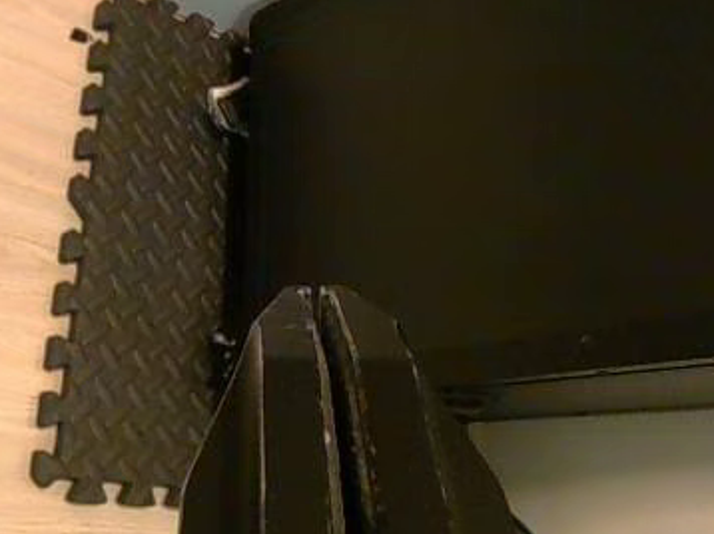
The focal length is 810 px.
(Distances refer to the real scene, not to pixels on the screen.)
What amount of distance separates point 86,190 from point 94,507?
1.033 ft

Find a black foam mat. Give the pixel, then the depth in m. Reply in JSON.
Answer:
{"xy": [146, 279], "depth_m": 0.837}

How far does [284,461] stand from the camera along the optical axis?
0.08 m

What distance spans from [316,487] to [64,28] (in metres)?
0.88

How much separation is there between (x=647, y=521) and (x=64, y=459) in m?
0.62

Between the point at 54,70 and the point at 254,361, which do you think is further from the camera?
the point at 54,70

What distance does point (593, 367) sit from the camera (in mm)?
607

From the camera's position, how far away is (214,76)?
95.8cm

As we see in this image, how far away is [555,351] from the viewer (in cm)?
62.4

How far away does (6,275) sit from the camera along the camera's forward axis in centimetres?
74.5

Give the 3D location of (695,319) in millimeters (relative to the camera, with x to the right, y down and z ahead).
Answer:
(219, 33, 566)

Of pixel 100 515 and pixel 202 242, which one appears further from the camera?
pixel 202 242

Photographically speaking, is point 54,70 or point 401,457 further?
point 54,70

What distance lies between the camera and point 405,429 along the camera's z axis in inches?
3.12

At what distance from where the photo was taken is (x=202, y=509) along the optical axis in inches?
3.03

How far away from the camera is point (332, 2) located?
845mm

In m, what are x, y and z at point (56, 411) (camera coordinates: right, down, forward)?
(-0.284, 0.137, 0.747)
